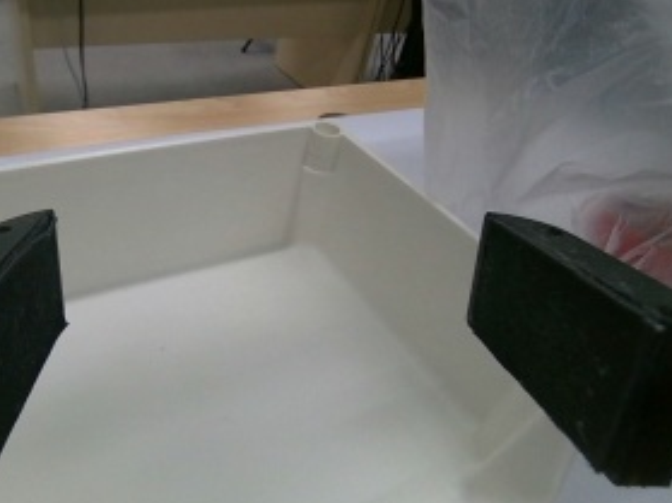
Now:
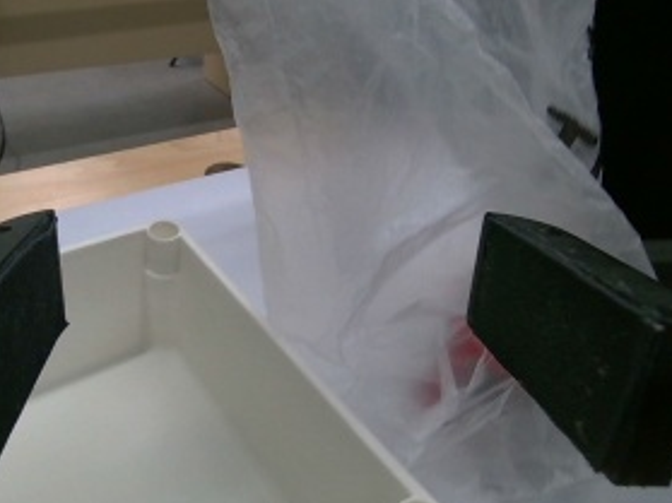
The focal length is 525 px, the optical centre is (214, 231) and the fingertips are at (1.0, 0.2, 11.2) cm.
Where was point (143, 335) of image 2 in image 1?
[287, 232]
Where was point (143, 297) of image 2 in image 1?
[296, 192]
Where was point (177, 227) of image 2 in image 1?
[336, 127]
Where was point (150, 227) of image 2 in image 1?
[314, 124]
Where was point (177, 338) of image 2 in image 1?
[323, 236]
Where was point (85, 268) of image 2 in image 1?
[236, 160]
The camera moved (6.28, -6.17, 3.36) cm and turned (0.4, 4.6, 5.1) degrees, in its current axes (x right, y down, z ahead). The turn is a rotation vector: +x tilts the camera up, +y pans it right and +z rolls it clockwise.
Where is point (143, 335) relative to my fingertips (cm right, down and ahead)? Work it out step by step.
In image 1: (287, 232)
Lens distortion: small
With the camera's turn undone = (287, 232) rotated by (-0.4, -4.6, -5.1) degrees = (244, 231)
Shift in y = 231 - 335 = -104 px
Pixels from centre = 231 - 231 = 0 px
Depth = (focal length × move down - pixels from centre × move ahead) / shift = (525 × (-6.17) - 0 × 3.36) / (-104) = (-3239.25 - 0) / (-104) = -3239.25 / (-104) = 31.1 cm
Right of the camera = (x - centre x) × depth / focal length = (143 - 214) × 31.1 / 525 = -4.2 cm
Down from the camera = (y - centre y) × depth / focal length = (335 - 231) × 31.1 / 525 = 6.2 cm
Offset = (right, down, depth) - fingertips = (-4.2, 6.2, 31.1) - (1.0, 0.2, 11.2) = (-5.2, 6.0, 19.9) cm
Between the fingers? no
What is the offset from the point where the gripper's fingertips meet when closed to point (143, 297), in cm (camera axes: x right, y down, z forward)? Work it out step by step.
In image 1: (296, 192)
Lens distortion: small
With the camera's turn undone = (296, 192) rotated by (-0.4, -4.6, -5.1) degrees = (250, 191)
Shift in x = 250 - 143 = 107 px
Pixels from centre = 250 - 214 = 36 px
Depth = (focal length × move right - pixels from centre × move ahead) / shift = (525 × 6.28 - 36 × 3.36) / 107 = (3297 - 120.96) / 107 = 3176.04 / 107 = 29.7 cm
Right of the camera = (x - centre x) × depth / focal length = (143 - 214) × 29.7 / 525 = -4.0 cm
Down from the camera = (y - centre y) × depth / focal length = (297 - 231) × 29.7 / 525 = 3.7 cm
Offset = (right, down, depth) - fingertips = (-4.0, 3.7, 29.7) - (1.0, 0.2, 11.2) = (-5.0, 3.5, 18.5) cm
Between the fingers? no
